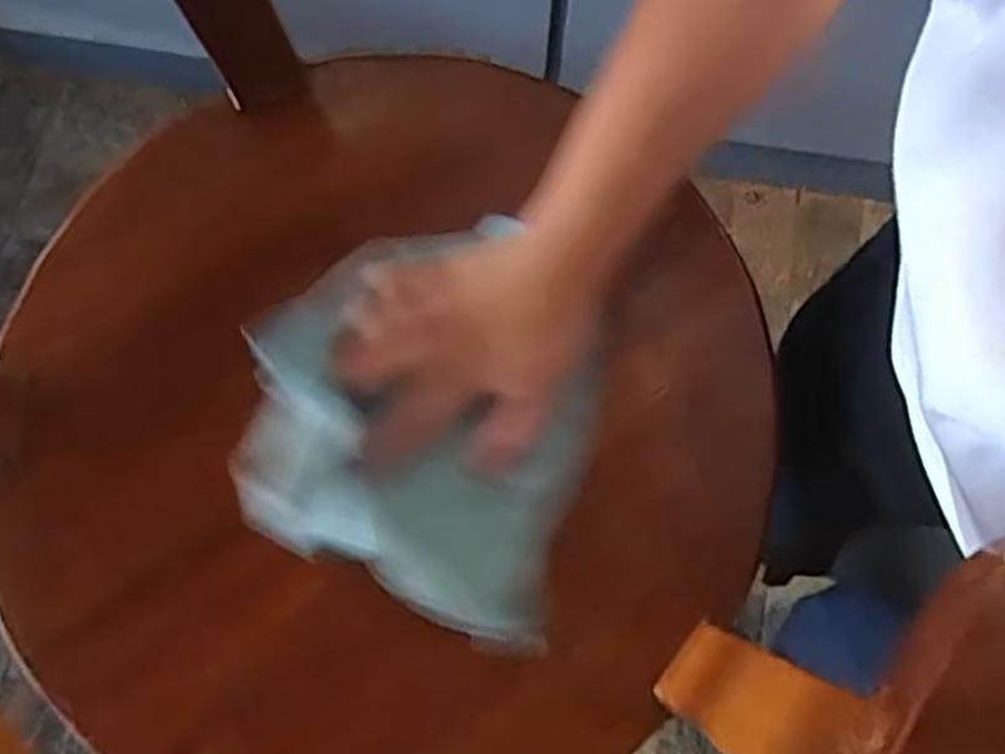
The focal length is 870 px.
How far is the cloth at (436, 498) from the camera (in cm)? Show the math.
Edge pixels: (502, 215), (502, 650)
Physical size: about 22.6 cm
Size in pixels = 650 - 215 = 435 px
Depth = focal length * physical size / size in pixels = 870 * 22.6 / 435 = 45.2 cm
